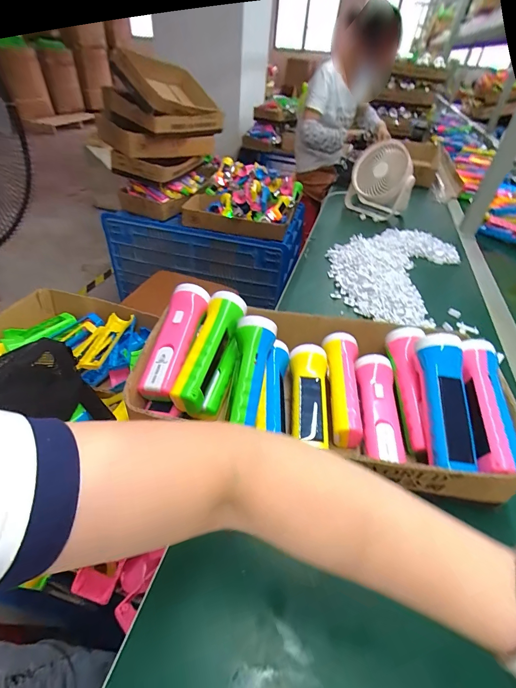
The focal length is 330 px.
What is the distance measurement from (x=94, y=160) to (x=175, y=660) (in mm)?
2588

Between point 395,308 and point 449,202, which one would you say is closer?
point 395,308

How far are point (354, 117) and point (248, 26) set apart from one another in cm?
64.0

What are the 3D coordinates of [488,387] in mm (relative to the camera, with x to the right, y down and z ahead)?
(257, 49, 370)

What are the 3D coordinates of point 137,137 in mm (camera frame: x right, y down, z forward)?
(-403, -689, 1107)

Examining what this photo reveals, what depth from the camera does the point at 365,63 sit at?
1.236 m

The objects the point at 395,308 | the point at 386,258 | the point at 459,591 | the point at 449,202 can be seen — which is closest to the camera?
the point at 459,591

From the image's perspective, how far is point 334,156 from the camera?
4.727 ft

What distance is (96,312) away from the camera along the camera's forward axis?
804 millimetres

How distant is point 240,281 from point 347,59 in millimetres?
875

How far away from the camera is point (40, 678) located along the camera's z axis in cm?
33.2

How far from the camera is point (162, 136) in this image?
1.098 metres

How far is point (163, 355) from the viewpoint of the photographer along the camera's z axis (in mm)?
394

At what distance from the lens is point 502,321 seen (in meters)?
0.622

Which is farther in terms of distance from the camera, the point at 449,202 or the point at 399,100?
the point at 399,100

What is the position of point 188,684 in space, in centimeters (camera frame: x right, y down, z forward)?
(-5.3, 26.0, 25.3)

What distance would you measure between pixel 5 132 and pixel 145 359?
0.631m

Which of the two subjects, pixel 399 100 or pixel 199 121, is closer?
pixel 199 121

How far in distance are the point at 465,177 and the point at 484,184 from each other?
17.13 inches

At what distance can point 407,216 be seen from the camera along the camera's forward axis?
4.058 feet

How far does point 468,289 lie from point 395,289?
0.634 feet

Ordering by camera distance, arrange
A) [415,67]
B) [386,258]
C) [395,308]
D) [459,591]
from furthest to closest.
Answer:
[415,67]
[386,258]
[395,308]
[459,591]

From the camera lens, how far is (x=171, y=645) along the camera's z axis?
269mm
